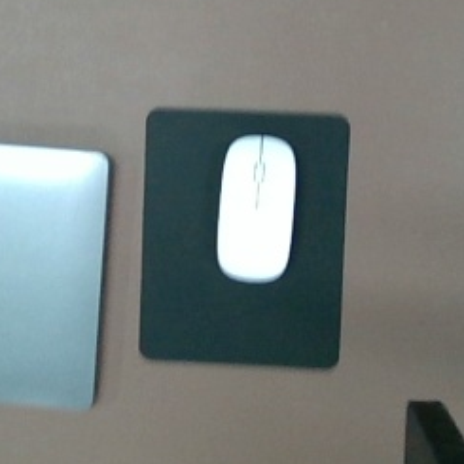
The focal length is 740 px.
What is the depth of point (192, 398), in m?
0.61
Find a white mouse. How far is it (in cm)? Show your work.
Pixel: (260, 163)
Edges: (250, 283), (262, 135)
Apparent span = √((262 − 250)² + (283 − 135)²) = 148 px
Real span ≈ 11.9 cm
Depth = focal length × real span ÷ apparent span = 740 × 11.9 ÷ 148 = 59.5 cm
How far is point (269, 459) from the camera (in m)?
0.61
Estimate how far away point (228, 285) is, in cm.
60.1
